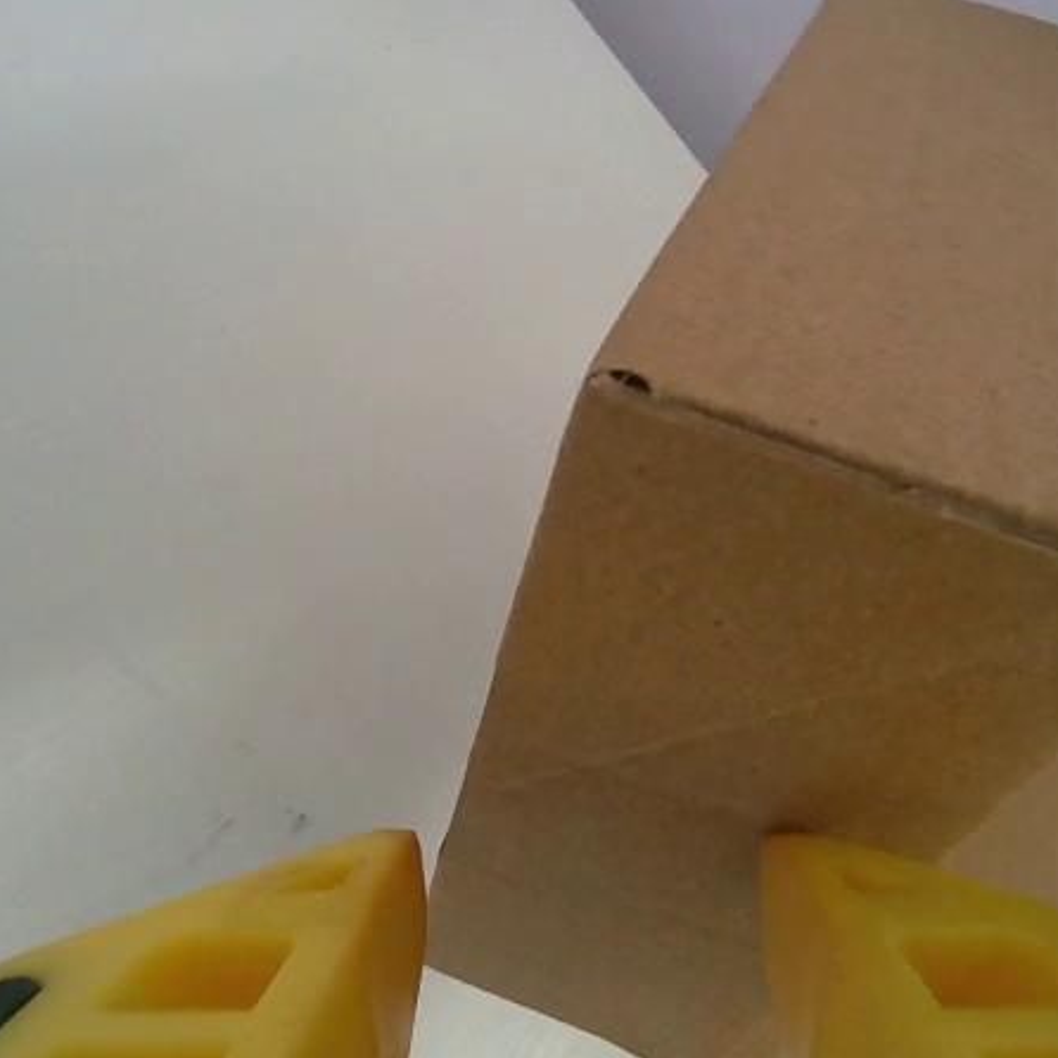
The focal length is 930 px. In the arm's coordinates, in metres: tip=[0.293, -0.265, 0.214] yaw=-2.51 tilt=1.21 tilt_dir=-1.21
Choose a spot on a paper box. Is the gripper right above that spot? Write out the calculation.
Paper box: at (862, 435)
Where the gripper would land: (545, 903)
Error right in the picture ≈ -0.013 m (measured in the arm's xy plane; from this camera angle, the point appears right of the landing spot)
Error up in the picture ≈ 0.014 m
Picture right, in the arm's axes = (cos(yaw), sin(yaw)) = (cos(-2.51), sin(-2.51)) = (-0.807, -0.590)
Picture up, in the arm's axes = (-sin(yaw), cos(yaw)) = (0.590, -0.807)
Move = error right × picture right + error up × picture up = -0.013 × (-0.807, -0.590) + 0.014 × (0.590, -0.807) = (0.019, -0.004) m
Goal = tip + move = (0.293, -0.265) + (0.019, -0.004) = (0.312, -0.269) m
Length of the move = √(0.019² + (-0.004)²) = 0.019 m
Lined up (within 0.02 m)? 0.019 < 0.02, so yes
